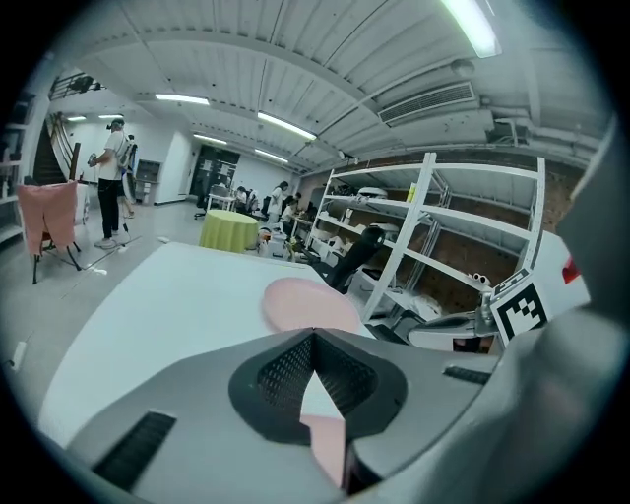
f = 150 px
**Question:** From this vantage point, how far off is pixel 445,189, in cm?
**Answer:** 134.1 centimeters

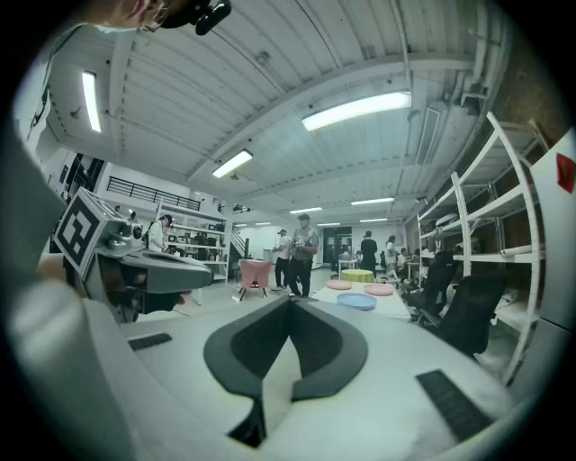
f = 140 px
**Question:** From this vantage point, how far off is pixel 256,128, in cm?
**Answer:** 171.5 centimeters

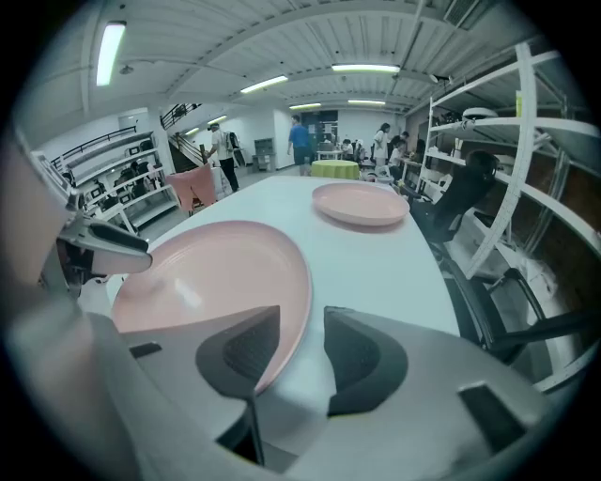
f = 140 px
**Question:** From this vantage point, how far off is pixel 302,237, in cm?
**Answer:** 26.4 centimeters

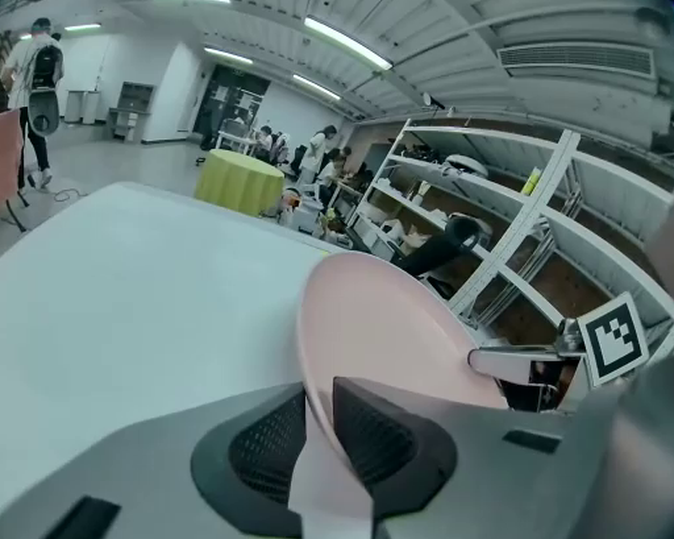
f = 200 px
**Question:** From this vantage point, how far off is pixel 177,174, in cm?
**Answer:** 238.4 centimeters

